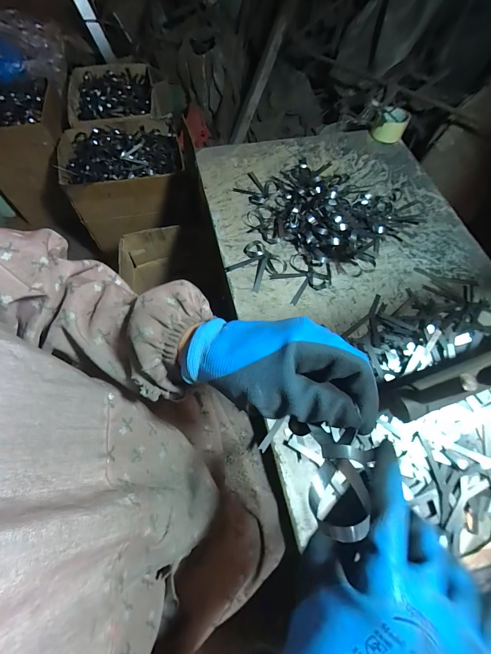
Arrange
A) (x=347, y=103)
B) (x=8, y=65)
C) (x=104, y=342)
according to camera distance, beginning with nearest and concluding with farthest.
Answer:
1. (x=104, y=342)
2. (x=8, y=65)
3. (x=347, y=103)

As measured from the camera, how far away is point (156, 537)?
0.23 meters

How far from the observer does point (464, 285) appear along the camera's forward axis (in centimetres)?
56.8

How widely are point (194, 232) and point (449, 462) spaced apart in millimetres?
758

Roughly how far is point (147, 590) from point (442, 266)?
68.9 cm

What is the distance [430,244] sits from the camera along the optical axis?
61.0 cm

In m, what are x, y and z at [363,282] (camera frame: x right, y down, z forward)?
(0.228, -0.085, 0.555)

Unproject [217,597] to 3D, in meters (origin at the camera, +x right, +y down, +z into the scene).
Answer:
(-0.033, 0.323, 0.352)

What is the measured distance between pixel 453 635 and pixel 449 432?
309 millimetres

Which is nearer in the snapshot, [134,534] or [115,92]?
[134,534]

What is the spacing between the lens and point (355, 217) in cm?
57.7

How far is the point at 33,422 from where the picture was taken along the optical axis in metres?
0.19

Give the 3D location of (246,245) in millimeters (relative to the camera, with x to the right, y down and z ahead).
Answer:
(3, -161, 568)

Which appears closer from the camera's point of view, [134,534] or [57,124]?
[134,534]

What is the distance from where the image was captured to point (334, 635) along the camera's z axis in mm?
161

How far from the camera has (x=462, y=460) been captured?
0.40 meters

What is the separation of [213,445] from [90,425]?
220 millimetres

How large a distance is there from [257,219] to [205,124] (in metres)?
1.25

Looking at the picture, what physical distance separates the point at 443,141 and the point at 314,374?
5.102 ft

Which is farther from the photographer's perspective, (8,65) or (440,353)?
(8,65)

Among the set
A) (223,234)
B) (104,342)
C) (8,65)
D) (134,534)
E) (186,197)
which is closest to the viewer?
(134,534)

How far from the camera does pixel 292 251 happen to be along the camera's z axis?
1.886ft

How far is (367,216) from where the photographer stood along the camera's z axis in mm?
592
